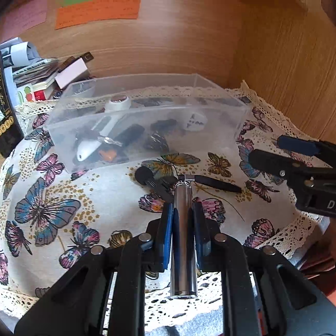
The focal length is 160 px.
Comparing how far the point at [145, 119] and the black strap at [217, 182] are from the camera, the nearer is the point at [145, 119].
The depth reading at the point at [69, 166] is seventeen centimetres.
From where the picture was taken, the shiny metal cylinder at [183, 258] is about eight centimetres away.
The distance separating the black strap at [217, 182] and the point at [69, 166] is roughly eighteen centimetres.
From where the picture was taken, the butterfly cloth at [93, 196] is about sixteen centimetres away.
